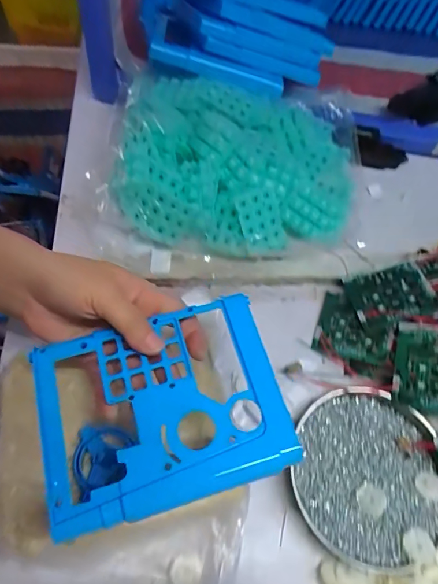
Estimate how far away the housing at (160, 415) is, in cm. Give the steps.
Edges: (41, 448), (275, 380)
True span ≈ 16.7 cm
Span in the image = √((275 − 41)² + (448 − 380)²) = 244 px
Focal length ≈ 410 px
Distance = focal length × true span / span in the image = 410 × 16.7 / 244 = 28.1 cm
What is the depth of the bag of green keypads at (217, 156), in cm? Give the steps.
Edges: (112, 178), (353, 178)
True span ≈ 27.6 cm
Span in the image = 353 − 112 = 241 px
Distance = focal length × true span / span in the image = 410 × 27.6 / 241 = 47.0 cm
